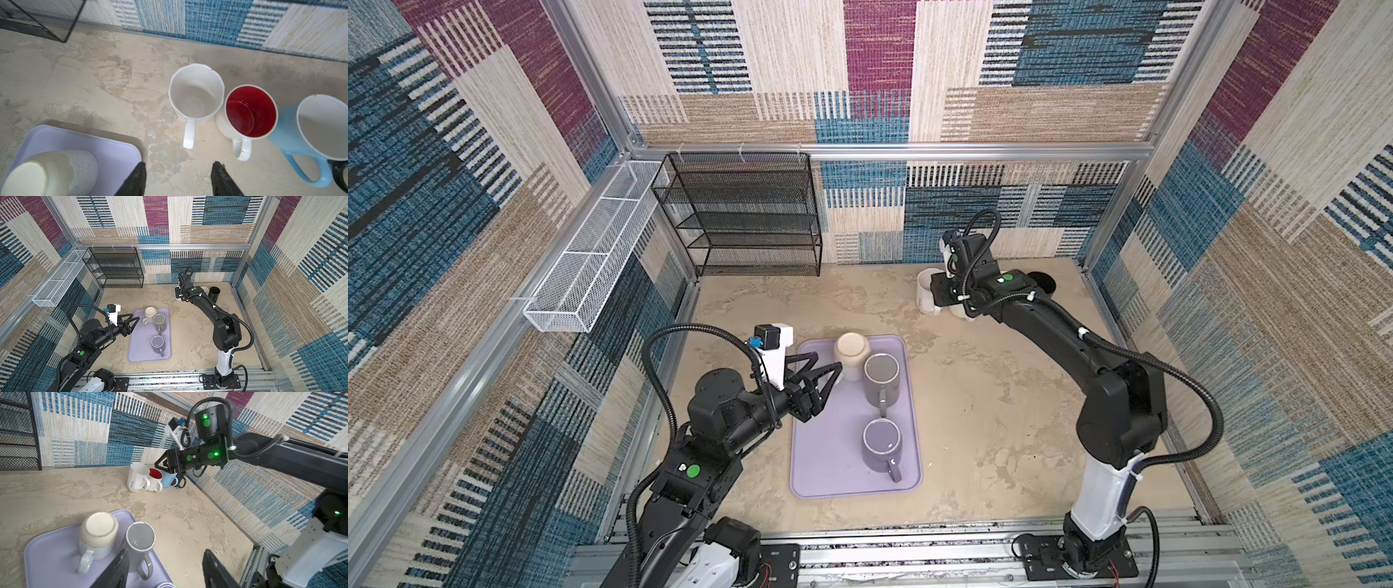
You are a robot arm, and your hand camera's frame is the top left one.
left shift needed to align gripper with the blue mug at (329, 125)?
Nope
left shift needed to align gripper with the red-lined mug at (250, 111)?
Nope
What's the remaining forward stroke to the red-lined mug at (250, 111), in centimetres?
17.8
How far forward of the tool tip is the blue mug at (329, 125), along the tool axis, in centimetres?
9.9
